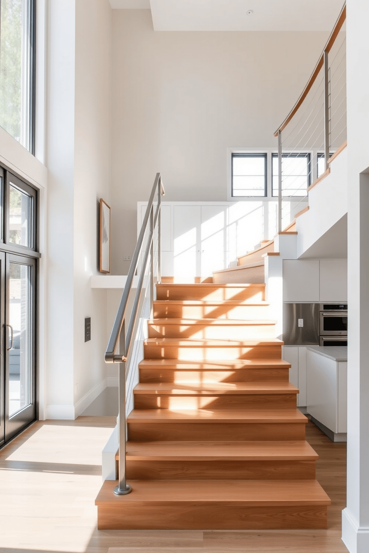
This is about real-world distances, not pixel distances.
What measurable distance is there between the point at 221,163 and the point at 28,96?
332cm

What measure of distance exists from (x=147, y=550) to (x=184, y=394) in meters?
1.07

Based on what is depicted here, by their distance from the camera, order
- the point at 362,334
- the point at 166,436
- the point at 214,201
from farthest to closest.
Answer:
1. the point at 214,201
2. the point at 166,436
3. the point at 362,334

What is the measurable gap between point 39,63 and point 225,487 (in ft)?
14.3

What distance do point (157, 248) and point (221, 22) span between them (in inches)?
173

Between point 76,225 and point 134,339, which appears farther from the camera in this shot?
point 76,225

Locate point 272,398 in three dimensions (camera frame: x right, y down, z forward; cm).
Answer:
(62, 86, 307)

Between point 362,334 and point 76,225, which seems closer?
point 362,334

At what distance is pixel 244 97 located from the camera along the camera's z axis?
6922 mm

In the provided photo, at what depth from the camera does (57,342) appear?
4480 millimetres

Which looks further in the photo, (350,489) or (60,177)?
(60,177)

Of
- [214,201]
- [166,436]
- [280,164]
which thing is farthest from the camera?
[214,201]

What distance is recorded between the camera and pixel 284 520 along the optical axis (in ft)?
7.74

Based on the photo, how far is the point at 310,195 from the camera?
3.82 metres

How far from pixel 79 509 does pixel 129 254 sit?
4.62m

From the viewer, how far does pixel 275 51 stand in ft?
22.8

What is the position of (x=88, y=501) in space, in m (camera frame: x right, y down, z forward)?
(-0.59, 1.38, 2.67)

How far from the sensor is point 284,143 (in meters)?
6.88

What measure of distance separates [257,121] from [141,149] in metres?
1.90

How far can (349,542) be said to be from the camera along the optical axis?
218 cm

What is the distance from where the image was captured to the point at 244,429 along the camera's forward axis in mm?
2867

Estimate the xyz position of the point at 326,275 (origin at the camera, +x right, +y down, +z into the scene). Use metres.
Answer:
(1.40, -0.01, 4.30)

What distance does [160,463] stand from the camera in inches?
102
